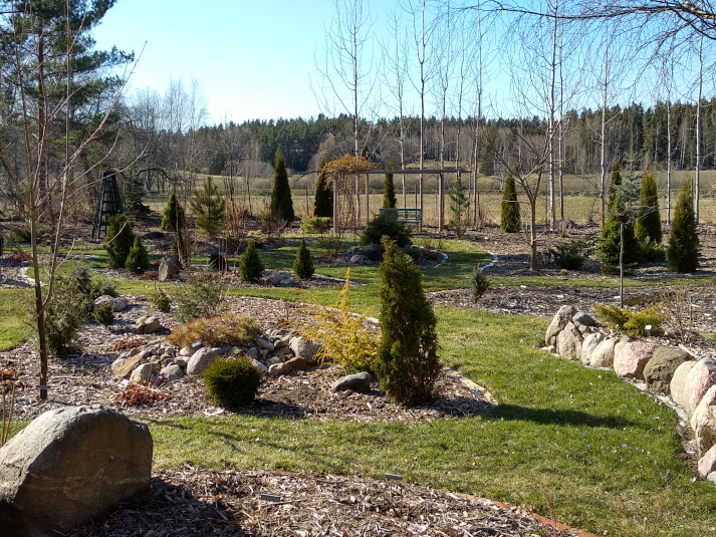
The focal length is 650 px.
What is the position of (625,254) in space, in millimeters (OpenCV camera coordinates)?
(6191, -350, 15294)

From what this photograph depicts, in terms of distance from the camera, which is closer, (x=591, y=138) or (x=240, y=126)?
(x=591, y=138)

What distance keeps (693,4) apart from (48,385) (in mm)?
6838

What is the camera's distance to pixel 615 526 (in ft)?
12.2

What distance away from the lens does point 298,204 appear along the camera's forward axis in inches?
1451

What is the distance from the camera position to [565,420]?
5663 mm

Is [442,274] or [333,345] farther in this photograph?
[442,274]

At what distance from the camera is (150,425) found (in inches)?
231

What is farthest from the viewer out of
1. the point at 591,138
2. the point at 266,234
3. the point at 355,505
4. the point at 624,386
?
the point at 591,138

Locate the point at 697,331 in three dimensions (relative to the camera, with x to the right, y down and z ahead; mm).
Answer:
(4285, 784, 8437)

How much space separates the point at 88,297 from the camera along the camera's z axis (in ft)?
31.7

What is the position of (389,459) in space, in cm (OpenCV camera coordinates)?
(22, 137, 480)

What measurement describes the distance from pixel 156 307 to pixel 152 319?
3.60ft

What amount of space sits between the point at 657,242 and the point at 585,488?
15.6 meters

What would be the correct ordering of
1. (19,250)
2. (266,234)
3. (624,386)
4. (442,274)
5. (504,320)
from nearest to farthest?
(624,386), (504,320), (442,274), (19,250), (266,234)

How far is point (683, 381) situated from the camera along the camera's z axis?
6.05 m

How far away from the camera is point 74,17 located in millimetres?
16818

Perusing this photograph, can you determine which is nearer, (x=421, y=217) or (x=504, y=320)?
(x=504, y=320)

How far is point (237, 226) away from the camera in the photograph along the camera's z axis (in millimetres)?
16877

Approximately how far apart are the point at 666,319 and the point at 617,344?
1026 mm

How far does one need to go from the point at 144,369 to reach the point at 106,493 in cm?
392

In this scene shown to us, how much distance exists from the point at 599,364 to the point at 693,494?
10.3 ft

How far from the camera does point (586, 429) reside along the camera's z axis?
17.7 feet
